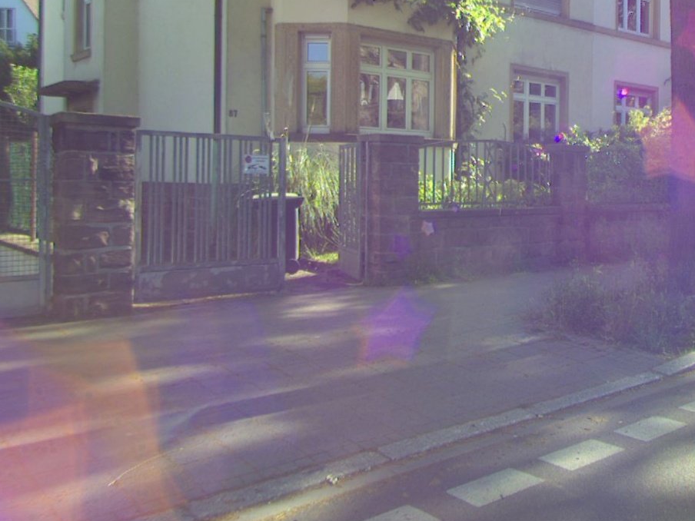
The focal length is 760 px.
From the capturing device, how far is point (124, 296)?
7.72 m

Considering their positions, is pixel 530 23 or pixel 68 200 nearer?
pixel 68 200

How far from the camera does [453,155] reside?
1510 centimetres

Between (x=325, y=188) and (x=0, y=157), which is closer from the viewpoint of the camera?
(x=0, y=157)

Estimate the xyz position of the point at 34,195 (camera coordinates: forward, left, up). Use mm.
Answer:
(9082, 3369, 718)

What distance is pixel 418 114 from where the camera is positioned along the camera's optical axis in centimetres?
1610

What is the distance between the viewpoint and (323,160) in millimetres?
13321

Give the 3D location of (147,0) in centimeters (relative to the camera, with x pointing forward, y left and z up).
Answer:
(1633, 407, 521)

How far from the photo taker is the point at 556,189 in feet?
36.4

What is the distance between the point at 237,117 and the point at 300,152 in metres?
1.58

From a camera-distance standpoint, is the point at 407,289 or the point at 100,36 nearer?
the point at 407,289

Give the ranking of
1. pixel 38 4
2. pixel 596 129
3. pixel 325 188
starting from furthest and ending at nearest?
pixel 38 4, pixel 596 129, pixel 325 188

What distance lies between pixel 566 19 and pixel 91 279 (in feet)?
46.7

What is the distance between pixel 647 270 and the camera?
27.1 ft

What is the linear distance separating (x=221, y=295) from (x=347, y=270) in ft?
7.10

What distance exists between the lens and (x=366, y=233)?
9549mm

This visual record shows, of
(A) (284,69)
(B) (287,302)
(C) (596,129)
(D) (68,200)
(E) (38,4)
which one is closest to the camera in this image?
(D) (68,200)

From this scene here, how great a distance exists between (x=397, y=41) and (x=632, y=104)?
920 centimetres

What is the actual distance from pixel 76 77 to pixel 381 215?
9.86 m

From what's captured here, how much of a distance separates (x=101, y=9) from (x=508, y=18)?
875 cm

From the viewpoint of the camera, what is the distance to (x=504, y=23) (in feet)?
55.3

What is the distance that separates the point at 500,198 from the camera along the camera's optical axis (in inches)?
412

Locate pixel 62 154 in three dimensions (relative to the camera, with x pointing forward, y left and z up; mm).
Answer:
(7368, 2517, 947)
